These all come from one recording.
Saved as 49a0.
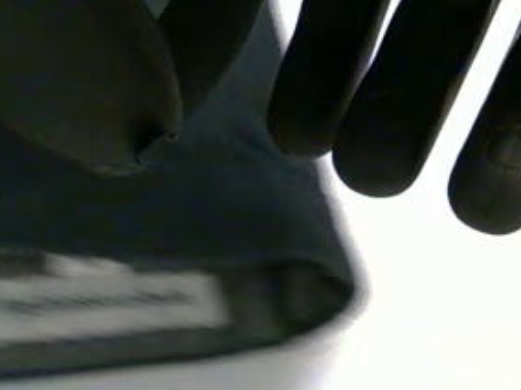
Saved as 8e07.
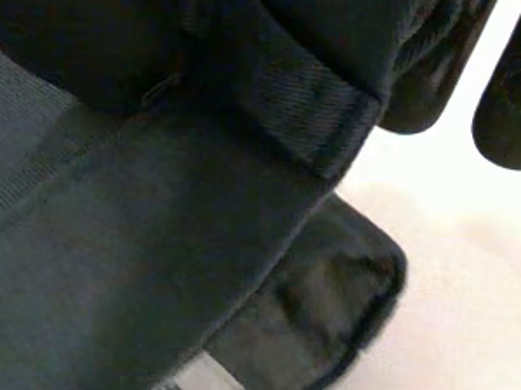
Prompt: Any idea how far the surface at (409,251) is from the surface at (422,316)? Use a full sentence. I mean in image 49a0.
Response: Measured point to point, the surface at (409,251) and the surface at (422,316) are 2.9 centimetres apart.

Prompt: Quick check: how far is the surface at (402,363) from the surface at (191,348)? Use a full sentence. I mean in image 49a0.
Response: The surface at (191,348) lies at a distance from the surface at (402,363) of about 8.6 centimetres.

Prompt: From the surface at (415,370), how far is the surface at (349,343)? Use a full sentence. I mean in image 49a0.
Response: The direct distance between the surface at (415,370) and the surface at (349,343) works out to 2.9 centimetres.

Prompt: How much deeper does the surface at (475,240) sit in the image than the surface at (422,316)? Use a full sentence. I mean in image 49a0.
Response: Along the optical axis, the surface at (475,240) is offset behind the surface at (422,316) by 4.8 centimetres.

